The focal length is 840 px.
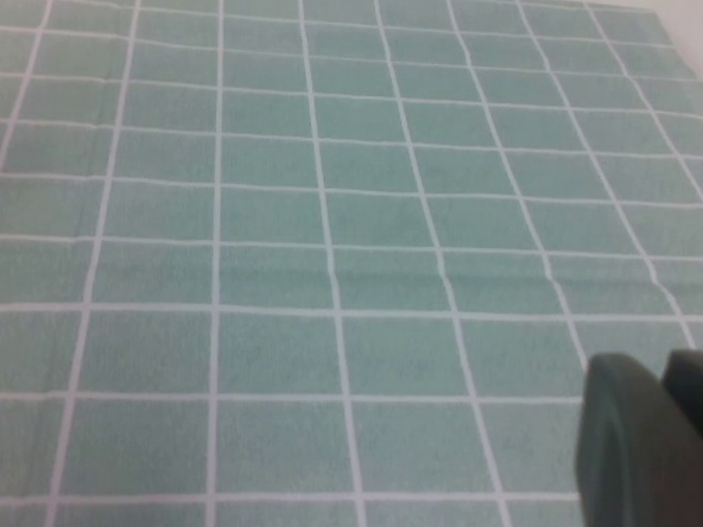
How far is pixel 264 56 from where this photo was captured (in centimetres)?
55.1

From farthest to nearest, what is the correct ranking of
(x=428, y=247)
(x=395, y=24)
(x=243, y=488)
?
(x=395, y=24), (x=428, y=247), (x=243, y=488)

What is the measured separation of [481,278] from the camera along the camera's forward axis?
42.5 cm

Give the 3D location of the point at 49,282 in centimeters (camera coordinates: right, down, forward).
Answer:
(-13.5, 0.8, 37.2)

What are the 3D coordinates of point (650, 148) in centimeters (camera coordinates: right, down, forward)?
(19.3, -7.5, 55.2)

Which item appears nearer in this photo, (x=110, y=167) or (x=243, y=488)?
(x=243, y=488)

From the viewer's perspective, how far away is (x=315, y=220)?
0.435 meters

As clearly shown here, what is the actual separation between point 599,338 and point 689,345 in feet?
0.150

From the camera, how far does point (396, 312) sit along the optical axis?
39.6 cm

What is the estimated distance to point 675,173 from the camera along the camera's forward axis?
533mm

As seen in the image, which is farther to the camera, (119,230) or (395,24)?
(395,24)

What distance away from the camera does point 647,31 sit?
0.692 m

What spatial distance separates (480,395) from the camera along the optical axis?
368 mm

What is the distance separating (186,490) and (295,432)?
4.9 centimetres

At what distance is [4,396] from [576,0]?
1.802ft

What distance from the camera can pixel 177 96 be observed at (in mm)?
500

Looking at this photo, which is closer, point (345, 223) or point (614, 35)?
point (345, 223)

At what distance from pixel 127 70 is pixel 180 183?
0.374 ft

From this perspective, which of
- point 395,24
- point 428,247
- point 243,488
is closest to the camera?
point 243,488

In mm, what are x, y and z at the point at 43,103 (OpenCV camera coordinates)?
(-174, -90, 472)

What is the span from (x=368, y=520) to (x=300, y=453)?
37mm

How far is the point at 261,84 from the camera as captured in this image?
52.5 centimetres

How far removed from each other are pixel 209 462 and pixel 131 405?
0.041 meters
